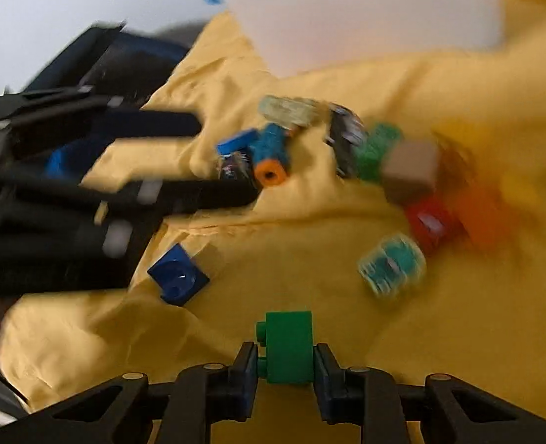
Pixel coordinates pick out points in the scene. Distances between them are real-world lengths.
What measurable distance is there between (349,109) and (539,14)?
9.78 inches

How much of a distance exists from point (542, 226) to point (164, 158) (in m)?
0.322

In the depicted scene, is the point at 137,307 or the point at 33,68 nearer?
the point at 137,307

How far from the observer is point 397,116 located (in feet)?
0.817

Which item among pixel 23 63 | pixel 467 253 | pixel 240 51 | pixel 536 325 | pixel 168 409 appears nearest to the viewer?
pixel 168 409

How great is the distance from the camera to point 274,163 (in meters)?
0.254

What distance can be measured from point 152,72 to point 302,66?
64.7cm

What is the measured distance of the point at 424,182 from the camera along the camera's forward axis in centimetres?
17.5

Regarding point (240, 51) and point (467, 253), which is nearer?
point (467, 253)

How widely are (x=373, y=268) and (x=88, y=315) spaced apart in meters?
0.213

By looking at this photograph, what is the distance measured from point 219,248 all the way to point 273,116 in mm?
124

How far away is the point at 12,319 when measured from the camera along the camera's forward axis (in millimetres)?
326

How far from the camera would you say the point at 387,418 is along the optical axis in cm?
6.5

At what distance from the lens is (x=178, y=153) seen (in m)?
0.347

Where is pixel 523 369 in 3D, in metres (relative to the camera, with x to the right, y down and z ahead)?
(0.105, 0.058, 0.119)

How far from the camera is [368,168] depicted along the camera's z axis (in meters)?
0.207

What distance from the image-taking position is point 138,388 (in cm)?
7.6

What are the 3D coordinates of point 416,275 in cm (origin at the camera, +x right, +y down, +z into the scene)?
(6.7, 2.4, 16.3)

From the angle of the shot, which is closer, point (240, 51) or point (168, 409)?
point (168, 409)

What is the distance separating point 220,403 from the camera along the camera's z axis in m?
0.084

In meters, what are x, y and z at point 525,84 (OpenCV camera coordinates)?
(0.183, -0.109, 0.213)

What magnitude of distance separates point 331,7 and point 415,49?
7.9cm

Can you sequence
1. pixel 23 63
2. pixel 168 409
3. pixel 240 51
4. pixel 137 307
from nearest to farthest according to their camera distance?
pixel 168 409, pixel 137 307, pixel 240 51, pixel 23 63
